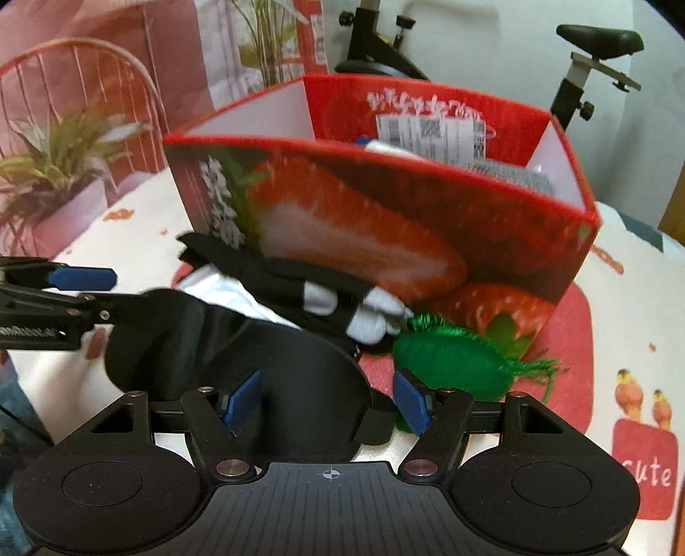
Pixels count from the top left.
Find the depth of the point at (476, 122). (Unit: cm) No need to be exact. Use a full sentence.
The depth at the point at (476, 122) is 28 centimeters.
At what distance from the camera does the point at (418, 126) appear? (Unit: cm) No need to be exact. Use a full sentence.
The image puts the point at (418, 126) at a depth of 31 centimeters.
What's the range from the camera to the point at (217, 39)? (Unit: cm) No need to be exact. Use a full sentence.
Looking through the camera, the point at (217, 39) is about 42 centimeters away.
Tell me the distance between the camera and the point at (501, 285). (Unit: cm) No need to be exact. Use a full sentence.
Relative to the camera, the point at (501, 285) sits at a depth of 16 centimeters.
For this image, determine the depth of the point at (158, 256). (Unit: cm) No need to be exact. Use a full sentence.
The point at (158, 256) lies at roughly 31 centimeters from the camera.
